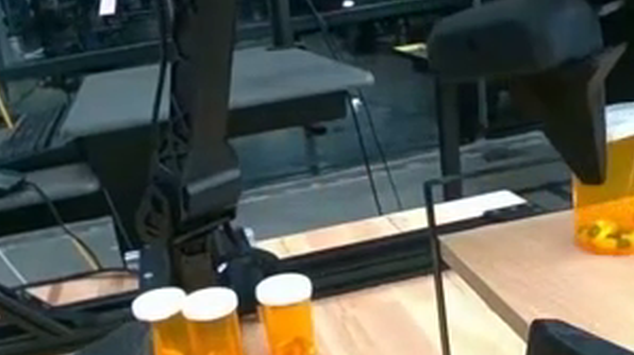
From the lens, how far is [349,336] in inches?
23.40

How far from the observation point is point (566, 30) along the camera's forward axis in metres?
0.317

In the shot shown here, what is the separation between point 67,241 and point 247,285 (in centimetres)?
46.4

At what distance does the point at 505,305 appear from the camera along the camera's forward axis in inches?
12.76

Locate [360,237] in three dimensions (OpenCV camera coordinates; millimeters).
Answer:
(50, 70, 805)

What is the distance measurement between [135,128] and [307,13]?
2842 mm

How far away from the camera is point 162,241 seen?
0.626 m

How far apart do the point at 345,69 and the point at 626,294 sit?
0.867m

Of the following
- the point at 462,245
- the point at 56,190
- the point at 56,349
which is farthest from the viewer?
the point at 56,190

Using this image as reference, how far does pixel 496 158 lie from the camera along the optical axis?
362.1cm

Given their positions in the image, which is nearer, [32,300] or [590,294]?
[590,294]

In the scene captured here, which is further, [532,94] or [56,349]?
[56,349]

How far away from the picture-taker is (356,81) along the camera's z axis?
1055mm

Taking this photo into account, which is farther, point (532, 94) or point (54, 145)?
point (54, 145)

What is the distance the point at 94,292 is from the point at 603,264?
0.567 m

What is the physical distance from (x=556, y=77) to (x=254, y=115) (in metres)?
0.707

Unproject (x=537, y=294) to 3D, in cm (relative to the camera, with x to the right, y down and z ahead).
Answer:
(10.4, 5.6, 32.8)

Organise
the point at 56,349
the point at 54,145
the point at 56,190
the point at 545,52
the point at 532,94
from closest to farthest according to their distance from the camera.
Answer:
the point at 545,52
the point at 532,94
the point at 56,349
the point at 56,190
the point at 54,145

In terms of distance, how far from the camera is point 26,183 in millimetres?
957

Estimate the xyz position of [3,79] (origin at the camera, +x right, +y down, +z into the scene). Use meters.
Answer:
(-1.604, -0.498, 3.475)

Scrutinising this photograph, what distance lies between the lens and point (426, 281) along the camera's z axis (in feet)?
2.219

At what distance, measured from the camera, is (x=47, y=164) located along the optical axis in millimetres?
1044

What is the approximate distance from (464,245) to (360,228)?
1.421 feet
